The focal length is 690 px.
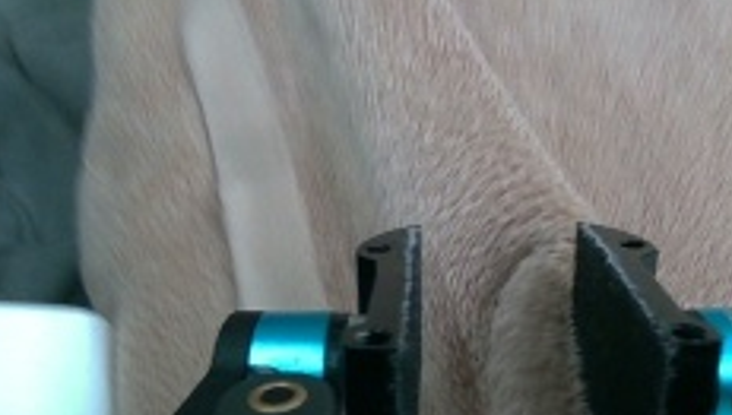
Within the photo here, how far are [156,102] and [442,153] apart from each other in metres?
0.097

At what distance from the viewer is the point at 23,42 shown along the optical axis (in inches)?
12.57

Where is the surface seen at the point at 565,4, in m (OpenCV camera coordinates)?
(0.060, -0.060, 0.205)

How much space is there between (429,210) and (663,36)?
0.377ft

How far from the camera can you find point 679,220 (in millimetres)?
161

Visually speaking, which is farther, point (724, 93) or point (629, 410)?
point (724, 93)

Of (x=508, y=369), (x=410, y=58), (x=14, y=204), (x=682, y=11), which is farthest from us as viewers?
(x=14, y=204)

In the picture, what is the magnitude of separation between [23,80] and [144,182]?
16.1 centimetres

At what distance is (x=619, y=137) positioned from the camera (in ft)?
0.579

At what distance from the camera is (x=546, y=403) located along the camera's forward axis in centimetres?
9.7

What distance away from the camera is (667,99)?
183mm

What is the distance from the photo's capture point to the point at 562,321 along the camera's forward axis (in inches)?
4.24

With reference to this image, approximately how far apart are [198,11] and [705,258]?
0.151 metres

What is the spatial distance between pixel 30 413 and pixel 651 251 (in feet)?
0.416

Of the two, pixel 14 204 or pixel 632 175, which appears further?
pixel 14 204

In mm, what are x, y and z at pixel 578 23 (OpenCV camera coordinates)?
(62, -54, 201)

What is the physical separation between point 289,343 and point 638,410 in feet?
0.137

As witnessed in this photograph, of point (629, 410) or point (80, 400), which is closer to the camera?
point (629, 410)

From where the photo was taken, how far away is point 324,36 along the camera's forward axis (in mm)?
162

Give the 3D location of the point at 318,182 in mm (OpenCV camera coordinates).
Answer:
(-10, -6, 162)

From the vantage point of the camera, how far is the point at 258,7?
194 mm

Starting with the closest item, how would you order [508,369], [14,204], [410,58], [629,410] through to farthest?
[629,410] → [508,369] → [410,58] → [14,204]

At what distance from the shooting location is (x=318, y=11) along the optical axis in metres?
0.166
